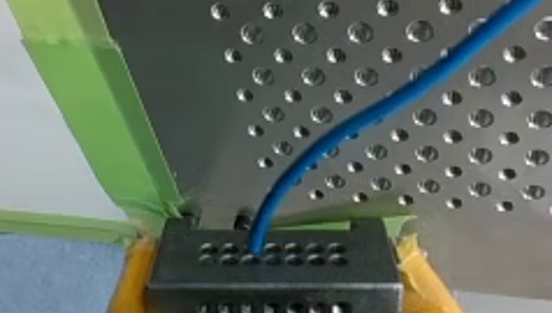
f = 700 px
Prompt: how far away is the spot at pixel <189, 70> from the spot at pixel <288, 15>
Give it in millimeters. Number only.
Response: 54

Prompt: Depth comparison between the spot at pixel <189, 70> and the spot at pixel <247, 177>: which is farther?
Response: spot at pixel <247, 177>

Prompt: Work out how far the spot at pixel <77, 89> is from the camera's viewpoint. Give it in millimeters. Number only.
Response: 309

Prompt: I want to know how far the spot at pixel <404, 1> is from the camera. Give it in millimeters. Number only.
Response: 236

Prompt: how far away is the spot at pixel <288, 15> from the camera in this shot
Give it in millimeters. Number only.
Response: 251

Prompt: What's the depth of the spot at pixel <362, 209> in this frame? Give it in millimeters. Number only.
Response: 326

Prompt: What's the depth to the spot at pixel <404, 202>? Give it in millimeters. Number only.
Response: 317

